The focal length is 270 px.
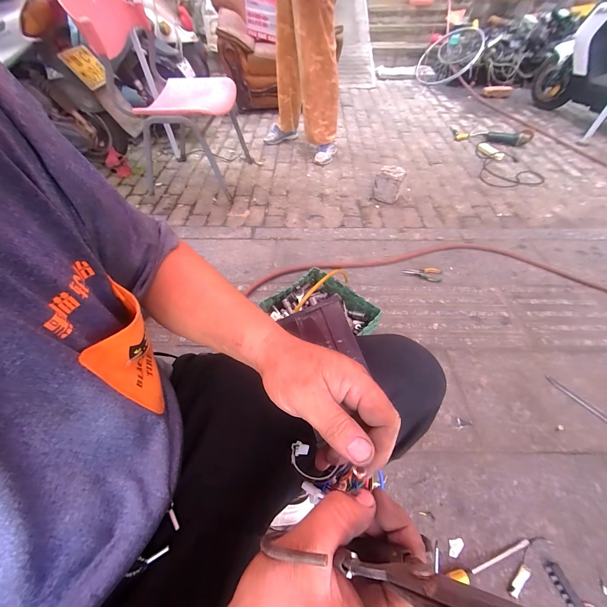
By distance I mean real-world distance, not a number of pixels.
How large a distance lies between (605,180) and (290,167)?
2094 millimetres

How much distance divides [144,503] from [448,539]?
26.24 inches

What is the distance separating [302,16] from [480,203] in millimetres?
1349

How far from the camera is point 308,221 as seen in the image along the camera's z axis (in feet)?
4.68

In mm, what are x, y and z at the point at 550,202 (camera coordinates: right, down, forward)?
(1479, -604, 1619)

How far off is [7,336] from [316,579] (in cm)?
22.8

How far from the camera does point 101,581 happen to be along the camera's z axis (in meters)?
0.22

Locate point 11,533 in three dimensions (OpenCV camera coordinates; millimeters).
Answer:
(-181, 142, 167)

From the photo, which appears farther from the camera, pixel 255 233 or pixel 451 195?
pixel 451 195

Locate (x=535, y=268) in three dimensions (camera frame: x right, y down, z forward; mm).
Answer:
(1031, -153, 1199)

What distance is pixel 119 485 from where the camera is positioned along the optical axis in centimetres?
24.1

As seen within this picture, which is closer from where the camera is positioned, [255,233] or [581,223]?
[255,233]

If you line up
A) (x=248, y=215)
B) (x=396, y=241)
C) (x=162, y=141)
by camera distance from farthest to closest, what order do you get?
(x=162, y=141), (x=248, y=215), (x=396, y=241)

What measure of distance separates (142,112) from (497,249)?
1.77 m

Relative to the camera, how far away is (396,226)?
140.5 cm

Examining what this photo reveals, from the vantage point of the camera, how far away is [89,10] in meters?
1.22

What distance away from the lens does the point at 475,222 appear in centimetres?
145.1

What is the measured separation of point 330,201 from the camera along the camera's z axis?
1551 millimetres

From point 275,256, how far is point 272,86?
1.85 metres

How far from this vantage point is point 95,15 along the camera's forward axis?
4.055 feet

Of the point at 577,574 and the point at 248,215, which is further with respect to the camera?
the point at 248,215

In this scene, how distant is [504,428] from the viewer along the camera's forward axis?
75.0 cm

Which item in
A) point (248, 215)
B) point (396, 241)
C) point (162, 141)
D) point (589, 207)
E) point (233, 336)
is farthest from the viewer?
point (162, 141)
